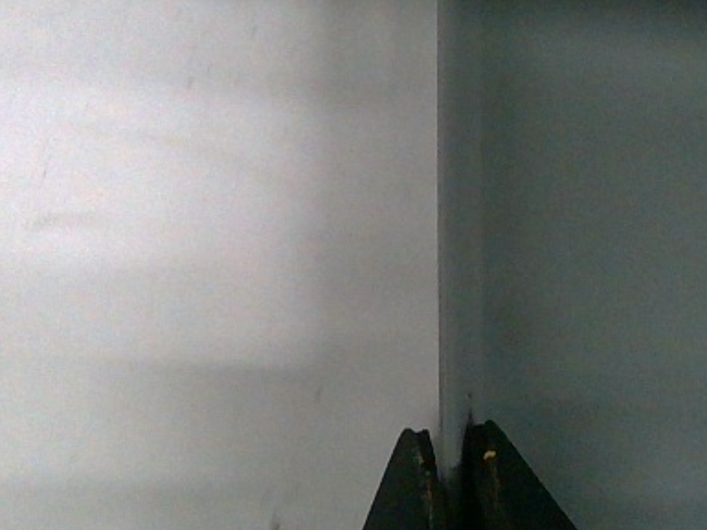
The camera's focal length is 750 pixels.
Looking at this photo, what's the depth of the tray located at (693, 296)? The tray located at (693, 296) sits about 0.109 m away.
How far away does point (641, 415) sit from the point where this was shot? About 0.104 m.
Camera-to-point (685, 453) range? Approximately 0.104 m.
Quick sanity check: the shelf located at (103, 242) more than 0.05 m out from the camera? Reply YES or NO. YES
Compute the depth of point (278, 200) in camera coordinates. The camera is 0.110 m from point (278, 200).
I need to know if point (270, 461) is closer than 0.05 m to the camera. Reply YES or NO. NO
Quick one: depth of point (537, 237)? It's about 0.108 m away.
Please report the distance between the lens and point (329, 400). It's about 0.104 m away.
